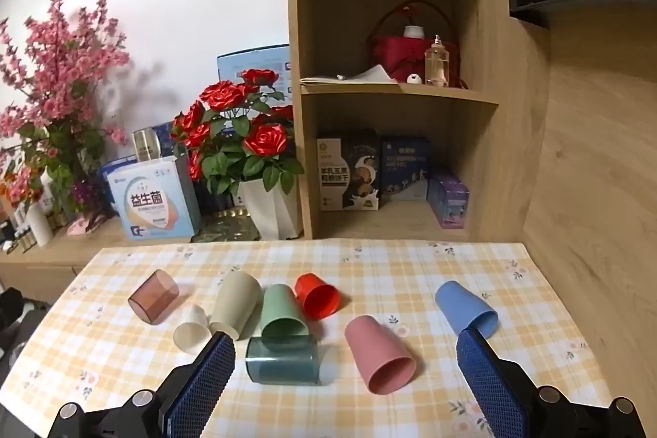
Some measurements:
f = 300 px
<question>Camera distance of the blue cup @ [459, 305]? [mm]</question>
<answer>450 millimetres</answer>
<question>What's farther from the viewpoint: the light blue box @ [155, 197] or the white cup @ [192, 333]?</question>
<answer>the light blue box</answer>
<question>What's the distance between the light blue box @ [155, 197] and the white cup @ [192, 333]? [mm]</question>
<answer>526 millimetres</answer>
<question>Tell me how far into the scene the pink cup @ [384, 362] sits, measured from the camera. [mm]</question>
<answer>351 millimetres</answer>
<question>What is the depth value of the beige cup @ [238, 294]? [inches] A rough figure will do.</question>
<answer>19 inches</answer>
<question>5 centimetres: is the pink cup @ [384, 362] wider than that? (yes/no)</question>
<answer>yes</answer>
